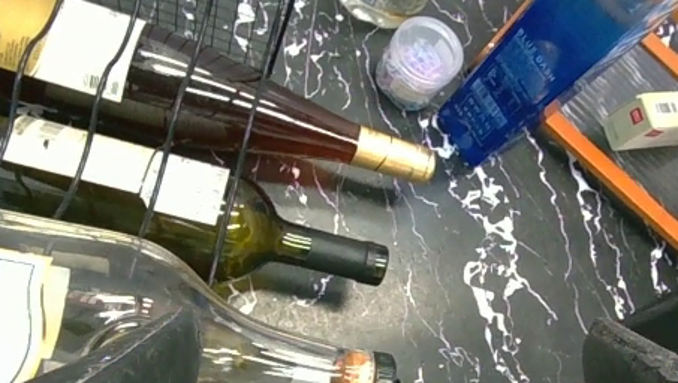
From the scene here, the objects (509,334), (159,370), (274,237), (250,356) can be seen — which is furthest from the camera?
(509,334)

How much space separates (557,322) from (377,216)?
0.177 metres

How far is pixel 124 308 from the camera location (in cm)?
27.8

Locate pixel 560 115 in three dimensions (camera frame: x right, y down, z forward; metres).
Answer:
(0.202, -0.069, 0.577)

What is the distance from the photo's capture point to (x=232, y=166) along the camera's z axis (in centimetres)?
49.4

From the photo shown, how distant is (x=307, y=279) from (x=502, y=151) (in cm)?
20.1

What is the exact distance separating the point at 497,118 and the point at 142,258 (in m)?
0.303

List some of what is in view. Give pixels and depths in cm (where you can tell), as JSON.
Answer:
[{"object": "clear labelled bottle", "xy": [0, 308]}, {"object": "dark green bottle", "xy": [178, 195], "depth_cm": 39.2}, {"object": "gold cap", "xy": [395, 156], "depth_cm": 47.7}]

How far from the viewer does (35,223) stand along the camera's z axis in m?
0.286

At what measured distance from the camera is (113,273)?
0.283 m

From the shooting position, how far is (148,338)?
0.122m

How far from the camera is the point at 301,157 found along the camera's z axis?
517 mm

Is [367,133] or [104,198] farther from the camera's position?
[367,133]

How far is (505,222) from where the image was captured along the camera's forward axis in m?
0.546

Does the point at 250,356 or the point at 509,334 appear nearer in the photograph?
the point at 250,356

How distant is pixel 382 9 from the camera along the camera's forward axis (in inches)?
22.06

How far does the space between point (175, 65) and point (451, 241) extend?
0.820 ft

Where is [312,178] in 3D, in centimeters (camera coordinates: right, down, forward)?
(-1.9, -0.9, 51.4)
